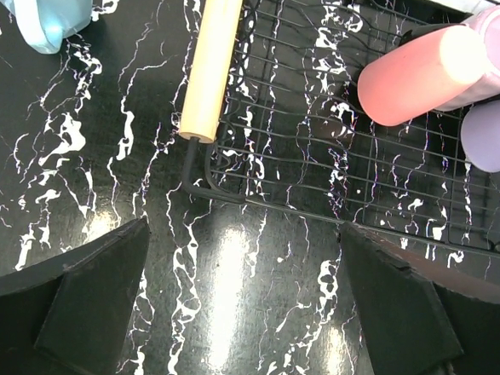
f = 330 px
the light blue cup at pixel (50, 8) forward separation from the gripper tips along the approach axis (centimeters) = 20.4
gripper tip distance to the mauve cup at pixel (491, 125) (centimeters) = 35.9
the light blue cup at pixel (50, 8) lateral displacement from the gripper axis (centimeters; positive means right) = -16.4
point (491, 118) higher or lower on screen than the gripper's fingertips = higher
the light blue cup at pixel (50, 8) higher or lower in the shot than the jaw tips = higher
